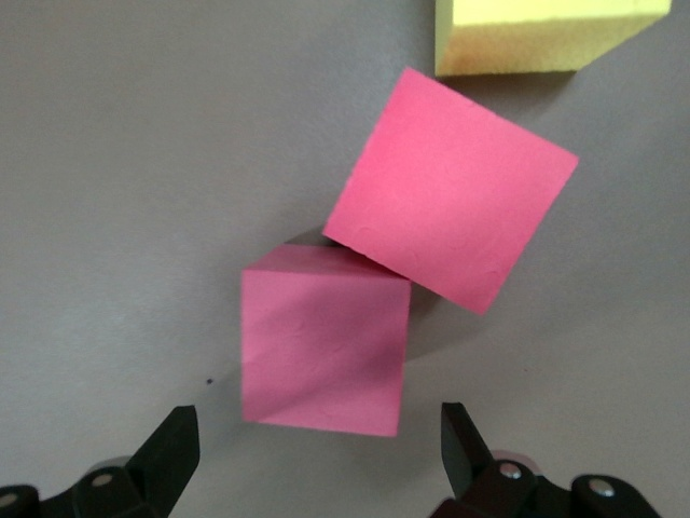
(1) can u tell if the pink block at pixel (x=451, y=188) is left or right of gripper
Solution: To center on the pink block at pixel (x=451, y=188), the arm must translate right.
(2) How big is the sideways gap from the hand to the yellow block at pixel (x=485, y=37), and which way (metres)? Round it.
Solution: In the left-right direction, the yellow block at pixel (x=485, y=37) is displaced from the claw by 0.06 metres to the right.
